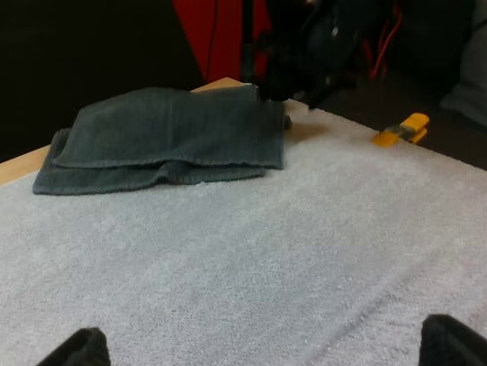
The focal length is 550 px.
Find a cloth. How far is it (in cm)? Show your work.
Pixel: (136, 140)
Endpoints: (51, 148), (284, 125)
Apparent size = sqrt((284 - 51)**2 + (148 - 125)**2) = 234 px
Real size ~ 30.9 cm
Depth = focal length * real size / apparent size = 550 * 30.9 / 234 = 72.6 cm
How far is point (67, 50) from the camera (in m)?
1.214
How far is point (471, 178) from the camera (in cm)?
66.5
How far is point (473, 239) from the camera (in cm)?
56.9
